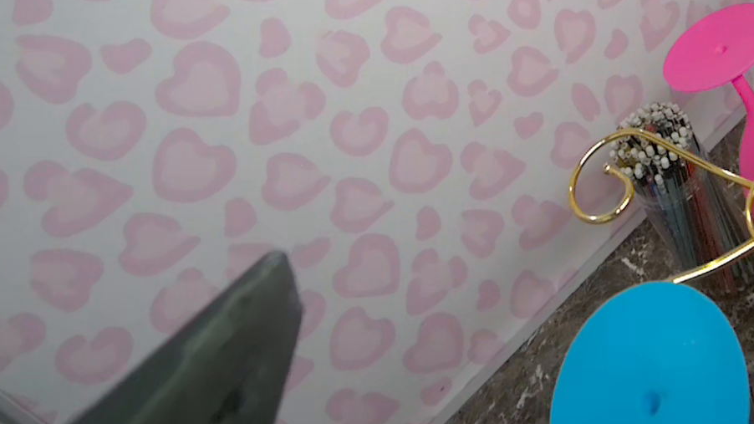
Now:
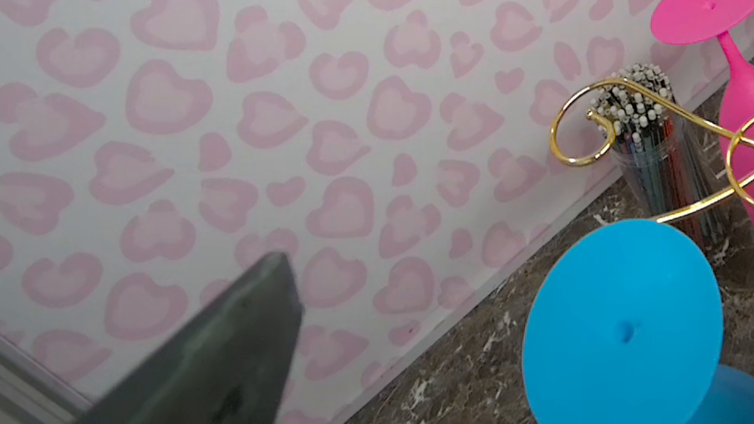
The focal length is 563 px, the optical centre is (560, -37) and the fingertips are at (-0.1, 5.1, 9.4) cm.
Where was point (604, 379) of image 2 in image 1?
out of view
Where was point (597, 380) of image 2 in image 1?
out of view
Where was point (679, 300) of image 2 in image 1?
[703, 365]
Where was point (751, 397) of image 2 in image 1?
out of view
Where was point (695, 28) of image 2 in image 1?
[707, 74]
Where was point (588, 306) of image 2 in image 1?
[616, 374]
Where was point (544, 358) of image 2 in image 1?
out of view
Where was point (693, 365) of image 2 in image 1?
out of view
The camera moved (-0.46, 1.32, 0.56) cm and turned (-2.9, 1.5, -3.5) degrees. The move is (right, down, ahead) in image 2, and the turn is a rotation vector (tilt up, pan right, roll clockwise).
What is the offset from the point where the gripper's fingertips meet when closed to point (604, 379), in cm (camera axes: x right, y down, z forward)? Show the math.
Same point in image 1: out of view, so can't triangulate
Depth: about 18.6 cm
Right of the camera: about 1.5 cm
Down from the camera: about 12.9 cm
Offset = (right, down, depth) - fingertips = (1.5, 12.9, 18.6) - (-0.1, 5.1, 9.4) = (1.6, 7.8, 9.2) cm
If I closed now, would that point be between the fingertips? no
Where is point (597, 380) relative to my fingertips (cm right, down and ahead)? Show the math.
Same point in image 1: out of view, so can't triangulate
Depth: about 18.7 cm
Right of the camera: about 1.2 cm
Down from the camera: about 13.0 cm
Offset = (right, down, depth) - fingertips = (1.2, 13.0, 18.7) - (-0.1, 5.1, 9.4) = (1.3, 7.9, 9.3) cm
If I closed now, would that point be between the fingertips? no
